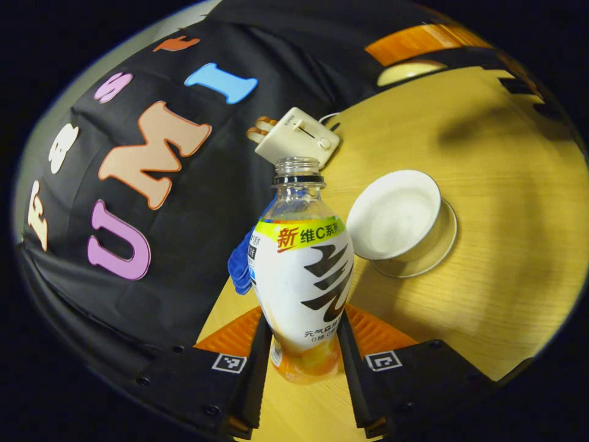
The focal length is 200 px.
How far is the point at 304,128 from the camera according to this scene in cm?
37.4

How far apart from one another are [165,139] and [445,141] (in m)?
0.71

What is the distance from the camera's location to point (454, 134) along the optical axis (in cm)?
16.3

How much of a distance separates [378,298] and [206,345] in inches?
5.63

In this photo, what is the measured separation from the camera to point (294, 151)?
38.7 centimetres

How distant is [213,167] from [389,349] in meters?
0.65

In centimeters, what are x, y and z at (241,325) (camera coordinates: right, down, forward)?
(-3.4, 7.3, 10.3)

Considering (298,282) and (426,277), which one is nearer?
(298,282)

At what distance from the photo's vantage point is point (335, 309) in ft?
0.31

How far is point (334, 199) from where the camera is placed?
0.32 m

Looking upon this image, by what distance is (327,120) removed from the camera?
659 mm

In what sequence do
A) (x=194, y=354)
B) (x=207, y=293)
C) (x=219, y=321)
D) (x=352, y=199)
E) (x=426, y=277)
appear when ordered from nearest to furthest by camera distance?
1. (x=194, y=354)
2. (x=426, y=277)
3. (x=352, y=199)
4. (x=219, y=321)
5. (x=207, y=293)

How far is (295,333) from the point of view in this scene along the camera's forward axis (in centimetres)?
9.2

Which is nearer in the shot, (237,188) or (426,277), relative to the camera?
(426,277)

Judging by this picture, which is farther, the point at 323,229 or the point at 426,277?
the point at 426,277

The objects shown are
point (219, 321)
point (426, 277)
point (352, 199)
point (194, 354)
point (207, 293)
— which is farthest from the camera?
point (207, 293)

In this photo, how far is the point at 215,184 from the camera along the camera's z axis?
0.58 metres

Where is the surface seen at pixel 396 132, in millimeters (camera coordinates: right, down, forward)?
(174, -175, 276)

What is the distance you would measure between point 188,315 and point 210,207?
446mm

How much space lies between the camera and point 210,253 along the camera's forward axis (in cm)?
59.1

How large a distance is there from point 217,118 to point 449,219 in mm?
707

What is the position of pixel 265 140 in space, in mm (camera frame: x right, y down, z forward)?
(-62, -193, 383)

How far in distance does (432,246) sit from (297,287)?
0.389ft
